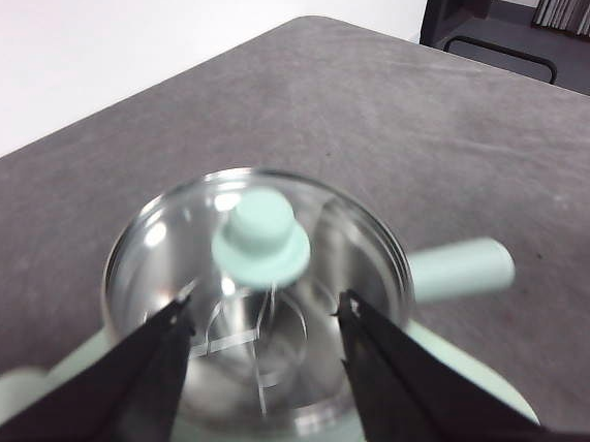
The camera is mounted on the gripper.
Tell me how much farther the gripper must advance to line up with the lid at (270, 243). A rough figure will do. Tell me briefly. 92 millimeters from the fingertips.
